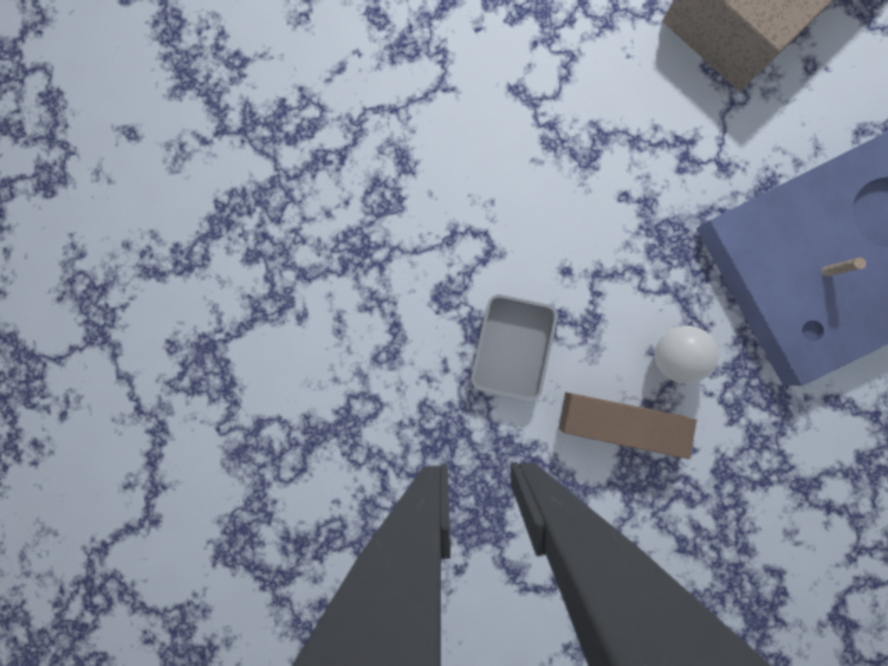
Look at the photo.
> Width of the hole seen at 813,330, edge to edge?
15 mm.
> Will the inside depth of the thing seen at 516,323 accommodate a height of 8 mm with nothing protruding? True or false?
True.
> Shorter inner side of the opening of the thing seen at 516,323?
47 mm.
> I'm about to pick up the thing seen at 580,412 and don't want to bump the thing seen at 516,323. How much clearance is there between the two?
19 mm.
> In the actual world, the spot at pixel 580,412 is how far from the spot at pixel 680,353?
76 mm.
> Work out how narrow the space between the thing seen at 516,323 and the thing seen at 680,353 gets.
71 mm.
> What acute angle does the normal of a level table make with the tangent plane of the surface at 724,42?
0 deg.
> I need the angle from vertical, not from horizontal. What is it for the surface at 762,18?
90 deg.
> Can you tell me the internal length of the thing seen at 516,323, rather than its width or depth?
66 mm.
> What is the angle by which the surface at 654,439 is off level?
0 deg.
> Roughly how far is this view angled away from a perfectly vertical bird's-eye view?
5 deg.
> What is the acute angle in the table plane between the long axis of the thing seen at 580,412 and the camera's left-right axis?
11 deg.
